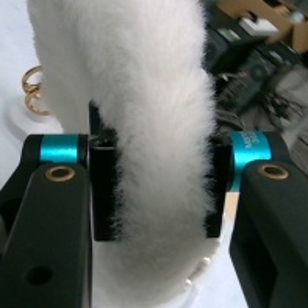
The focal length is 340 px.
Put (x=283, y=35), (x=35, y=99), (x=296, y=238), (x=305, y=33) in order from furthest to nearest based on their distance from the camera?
(x=305, y=33) > (x=283, y=35) > (x=35, y=99) > (x=296, y=238)

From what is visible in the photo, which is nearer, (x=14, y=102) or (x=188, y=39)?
(x=188, y=39)

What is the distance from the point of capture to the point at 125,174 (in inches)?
3.58

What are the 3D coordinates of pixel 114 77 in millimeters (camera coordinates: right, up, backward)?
(-11, 21, -93)

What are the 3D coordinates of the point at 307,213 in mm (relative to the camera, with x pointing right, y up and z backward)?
(28, -11, -66)

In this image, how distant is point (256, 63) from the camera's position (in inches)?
63.36

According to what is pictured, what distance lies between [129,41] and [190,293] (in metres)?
0.261

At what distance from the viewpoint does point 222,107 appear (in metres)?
1.758

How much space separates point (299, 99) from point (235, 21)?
0.793m

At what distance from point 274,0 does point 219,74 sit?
975 mm

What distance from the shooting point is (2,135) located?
1.052ft

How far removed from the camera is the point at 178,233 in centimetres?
9.6

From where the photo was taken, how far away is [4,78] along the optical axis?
366 mm

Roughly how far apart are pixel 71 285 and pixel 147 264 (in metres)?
0.054

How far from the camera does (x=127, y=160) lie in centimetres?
9.0

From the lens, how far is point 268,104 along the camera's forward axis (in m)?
1.918

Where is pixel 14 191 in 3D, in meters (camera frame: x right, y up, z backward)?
(-0.032, -0.009, -0.076)

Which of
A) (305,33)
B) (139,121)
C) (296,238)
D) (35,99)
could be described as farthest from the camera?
(305,33)

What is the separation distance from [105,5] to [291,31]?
2.400 m

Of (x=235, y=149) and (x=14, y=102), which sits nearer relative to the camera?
(x=235, y=149)

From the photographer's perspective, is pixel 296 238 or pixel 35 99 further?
pixel 35 99

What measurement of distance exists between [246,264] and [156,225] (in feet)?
0.082

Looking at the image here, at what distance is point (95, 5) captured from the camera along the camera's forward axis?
9.5 cm
